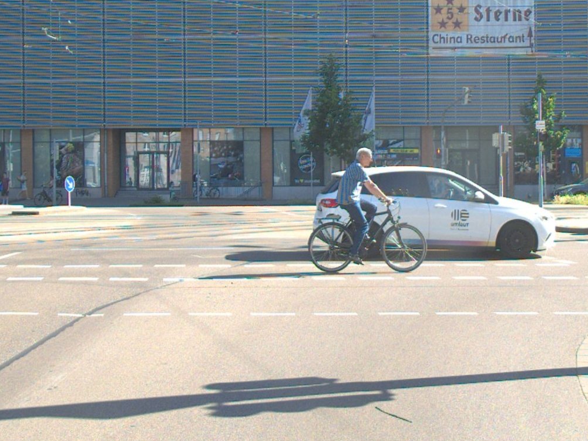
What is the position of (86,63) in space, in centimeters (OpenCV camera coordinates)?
(-1387, -997, 6323)

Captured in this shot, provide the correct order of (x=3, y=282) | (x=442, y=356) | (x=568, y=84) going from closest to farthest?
(x=442, y=356) < (x=3, y=282) < (x=568, y=84)

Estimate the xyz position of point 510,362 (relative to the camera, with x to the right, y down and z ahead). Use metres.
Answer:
(1.80, 1.12, 7.92)

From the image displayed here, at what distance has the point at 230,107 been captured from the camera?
206 ft

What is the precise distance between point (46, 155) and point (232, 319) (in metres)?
56.7

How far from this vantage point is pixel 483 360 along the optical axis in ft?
26.0

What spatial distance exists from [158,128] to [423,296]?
182ft

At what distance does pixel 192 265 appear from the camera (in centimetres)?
1498

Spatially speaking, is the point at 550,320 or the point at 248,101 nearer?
the point at 550,320

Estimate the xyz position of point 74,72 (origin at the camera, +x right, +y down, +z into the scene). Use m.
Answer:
(-14.67, -9.43, 63.42)

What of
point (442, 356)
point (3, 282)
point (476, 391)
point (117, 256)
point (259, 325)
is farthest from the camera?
point (117, 256)

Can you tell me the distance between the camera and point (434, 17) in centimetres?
6188

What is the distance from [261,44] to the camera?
62449 millimetres

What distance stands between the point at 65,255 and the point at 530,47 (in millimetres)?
50464

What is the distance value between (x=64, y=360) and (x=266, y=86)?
5557 cm

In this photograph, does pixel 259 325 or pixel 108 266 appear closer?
pixel 259 325

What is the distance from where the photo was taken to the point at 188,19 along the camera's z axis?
62.6 meters

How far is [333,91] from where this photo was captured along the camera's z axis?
174ft

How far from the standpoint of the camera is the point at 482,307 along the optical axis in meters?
11.0

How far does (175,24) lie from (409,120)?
1657cm

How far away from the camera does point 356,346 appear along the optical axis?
852 centimetres

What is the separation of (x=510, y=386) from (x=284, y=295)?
4.76 meters

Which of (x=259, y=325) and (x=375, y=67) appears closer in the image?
(x=259, y=325)
